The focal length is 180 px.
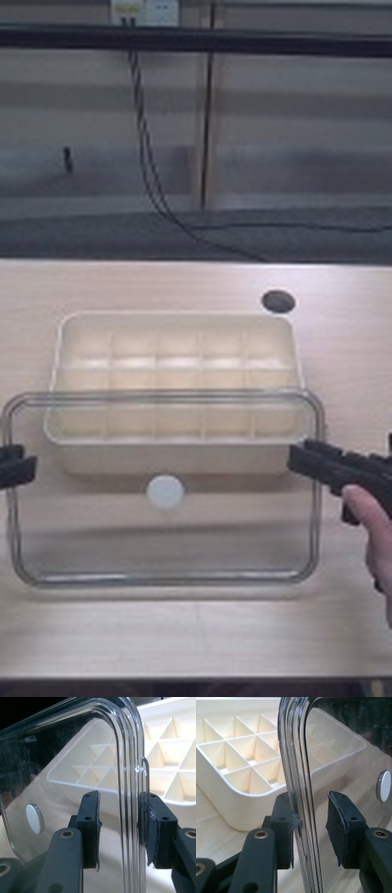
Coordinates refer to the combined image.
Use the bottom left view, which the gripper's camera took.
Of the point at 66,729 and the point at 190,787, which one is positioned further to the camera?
the point at 190,787

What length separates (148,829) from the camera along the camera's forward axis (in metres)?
0.086

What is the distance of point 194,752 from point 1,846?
1.444 ft

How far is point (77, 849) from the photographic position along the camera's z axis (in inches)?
2.42

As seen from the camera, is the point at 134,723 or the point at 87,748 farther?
the point at 87,748

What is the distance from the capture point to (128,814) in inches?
3.53

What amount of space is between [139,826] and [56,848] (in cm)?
4.4

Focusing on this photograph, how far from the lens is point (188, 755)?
0.231 metres

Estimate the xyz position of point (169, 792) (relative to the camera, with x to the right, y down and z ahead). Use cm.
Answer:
(8.4, -0.3, 20.7)

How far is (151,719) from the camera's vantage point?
12.75 inches

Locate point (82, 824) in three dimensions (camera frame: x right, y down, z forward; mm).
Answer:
(-6, 12, 74)

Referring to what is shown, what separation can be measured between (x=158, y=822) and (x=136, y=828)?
1.6 cm

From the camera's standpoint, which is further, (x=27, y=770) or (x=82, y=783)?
(x=27, y=770)

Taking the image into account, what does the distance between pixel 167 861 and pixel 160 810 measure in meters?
0.023

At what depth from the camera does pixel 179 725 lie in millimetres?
299

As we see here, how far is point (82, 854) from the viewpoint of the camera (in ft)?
0.200

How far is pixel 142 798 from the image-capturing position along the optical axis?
8.8cm
